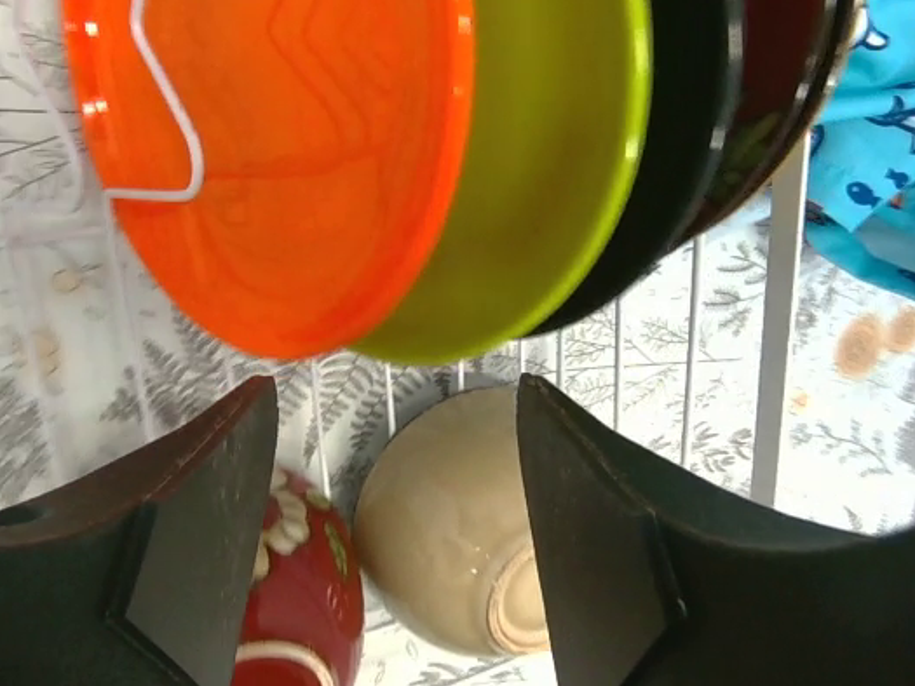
With the gripper at the image centre, which of its sides is less likely to bump the blue shark-print cloth at (884,166), right or left?
A: right
B: left
-> B: left
If every pixel's x were replaced by width minus x, which side would the blue shark-print cloth at (884,166) land on, right or left?
A: left
B: right
-> A: left
To hold on to the part of the orange plate at (291,251) with a single half-width crop, which side should I cut away, left or right?
A: left
B: right
-> B: right
